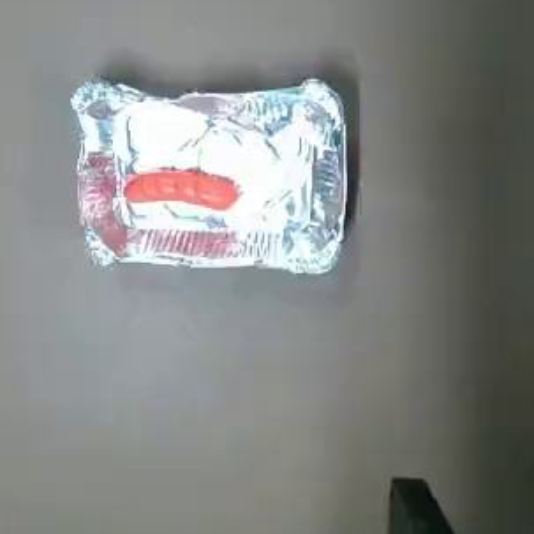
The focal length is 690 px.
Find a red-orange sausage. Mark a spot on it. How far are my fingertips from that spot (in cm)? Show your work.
Where the fingertips would meet: at (192, 489), depth ≈ 15.6 cm
Red-orange sausage: at (173, 185), depth ≈ 60.1 cm
Forward = object depth - fingertip depth = 60.1 - 15.6 = 44.5 cm
Right of the fingertips ≈ -4.0 cm
Down from the fingertips ≈ -12.2 cm
Distance = √(forward² + right² + down²) = √(44.5² + (-4.0)² + (-12.2)²) = 46.3 cm
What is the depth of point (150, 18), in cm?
58.6
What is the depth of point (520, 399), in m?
0.63
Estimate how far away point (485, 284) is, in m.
0.61
